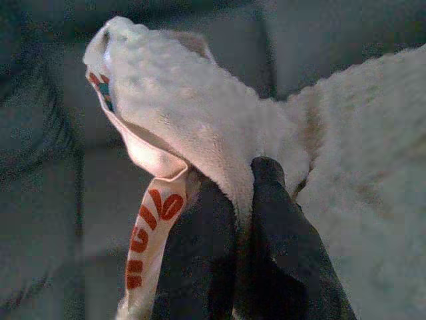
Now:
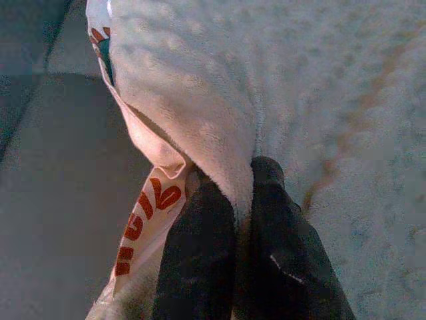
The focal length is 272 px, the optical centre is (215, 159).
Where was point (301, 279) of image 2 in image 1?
on the gripper
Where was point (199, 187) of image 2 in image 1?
on the gripper
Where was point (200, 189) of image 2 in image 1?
on the gripper
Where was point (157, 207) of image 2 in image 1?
moved
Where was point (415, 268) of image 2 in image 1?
out of view
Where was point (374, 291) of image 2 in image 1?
out of view
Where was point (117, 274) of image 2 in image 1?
on the gripper
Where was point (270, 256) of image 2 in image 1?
on the gripper
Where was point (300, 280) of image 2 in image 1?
on the gripper
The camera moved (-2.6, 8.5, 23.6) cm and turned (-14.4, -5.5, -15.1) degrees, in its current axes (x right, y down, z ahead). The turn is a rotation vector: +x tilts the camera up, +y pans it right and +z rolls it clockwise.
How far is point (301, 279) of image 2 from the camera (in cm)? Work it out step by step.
Match in image 1: it moves with the camera, so can't triangulate
Depth ~ 5.4 cm
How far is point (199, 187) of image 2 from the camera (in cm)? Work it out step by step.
Match in image 1: it moves with the camera, so can't triangulate
Depth ~ 7.0 cm
